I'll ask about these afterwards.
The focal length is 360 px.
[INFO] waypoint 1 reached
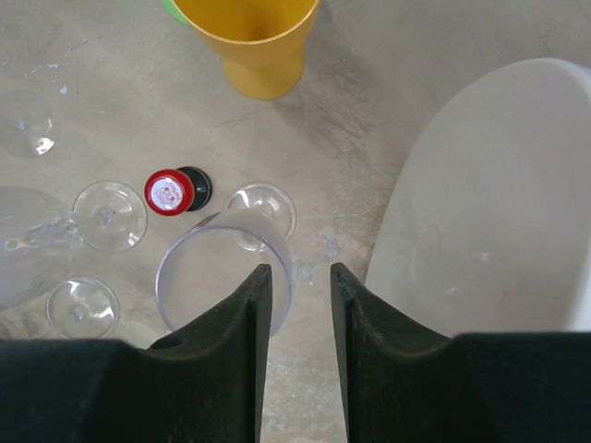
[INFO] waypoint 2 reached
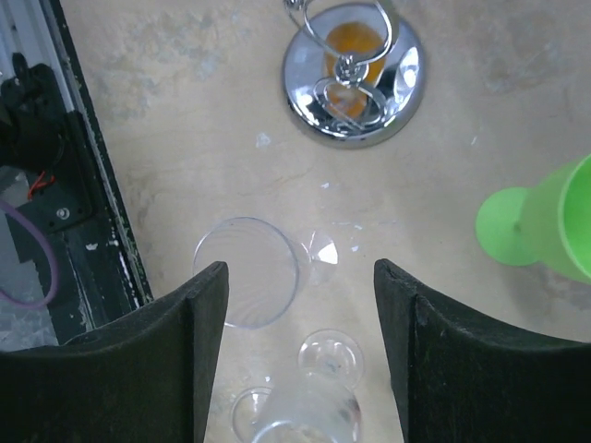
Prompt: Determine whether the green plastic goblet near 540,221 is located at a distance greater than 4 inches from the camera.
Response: Yes.

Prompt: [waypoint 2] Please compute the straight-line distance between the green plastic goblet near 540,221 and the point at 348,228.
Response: Somewhere around 7.3 inches.

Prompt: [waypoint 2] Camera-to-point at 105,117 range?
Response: Roughly 16.9 inches.

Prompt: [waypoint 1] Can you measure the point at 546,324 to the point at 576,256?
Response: Roughly 0.9 inches in a straight line.

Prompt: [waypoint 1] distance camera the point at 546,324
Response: Roughly 4.6 inches.

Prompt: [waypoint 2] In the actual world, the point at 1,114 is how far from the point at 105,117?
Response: Close to 4.2 inches.

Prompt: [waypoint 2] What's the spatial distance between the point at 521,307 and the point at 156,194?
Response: It's about 15.6 inches.

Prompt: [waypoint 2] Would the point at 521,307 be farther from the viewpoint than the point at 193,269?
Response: No.

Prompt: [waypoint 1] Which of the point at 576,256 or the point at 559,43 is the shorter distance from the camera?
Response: The point at 576,256, it seems.

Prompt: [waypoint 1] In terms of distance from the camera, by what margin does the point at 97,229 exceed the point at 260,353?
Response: 9.4 inches behind.

